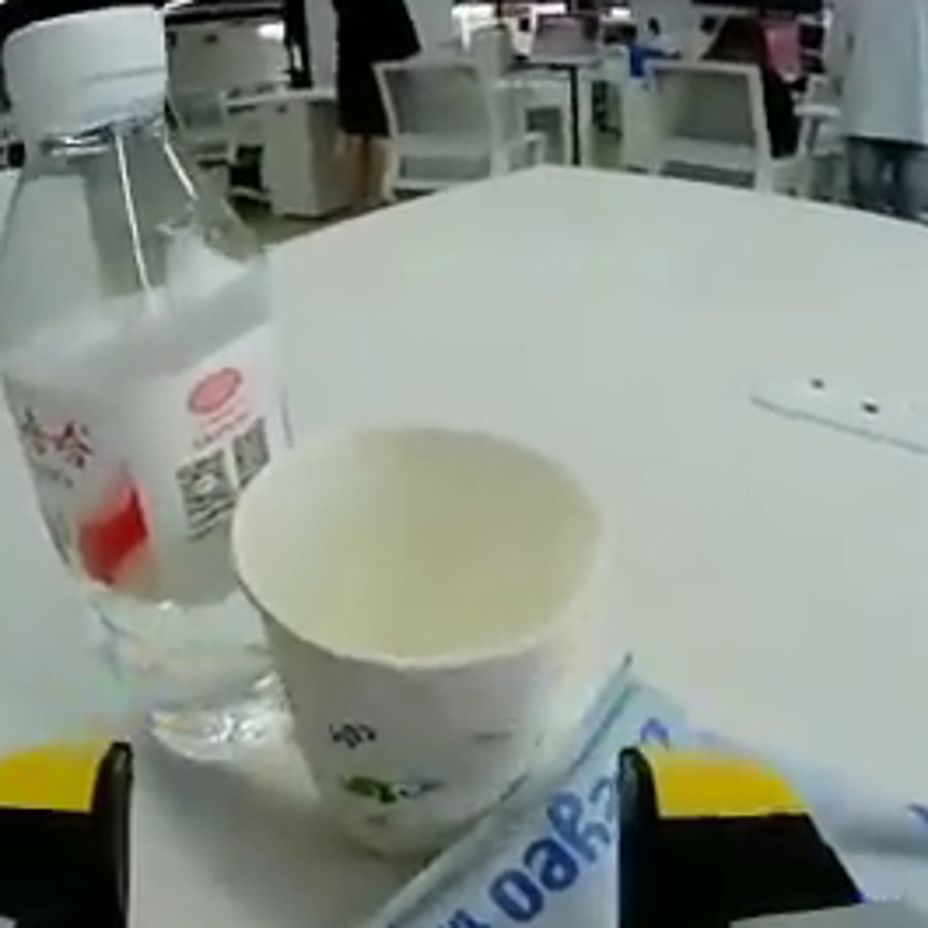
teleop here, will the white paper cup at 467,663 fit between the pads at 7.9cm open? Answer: Yes
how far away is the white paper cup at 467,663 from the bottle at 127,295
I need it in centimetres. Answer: 9cm
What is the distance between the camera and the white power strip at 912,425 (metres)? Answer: Looks like 0.29m.
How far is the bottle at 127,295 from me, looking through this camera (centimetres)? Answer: That's 13cm.
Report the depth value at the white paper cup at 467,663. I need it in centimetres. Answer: It's roughly 11cm from the lens.
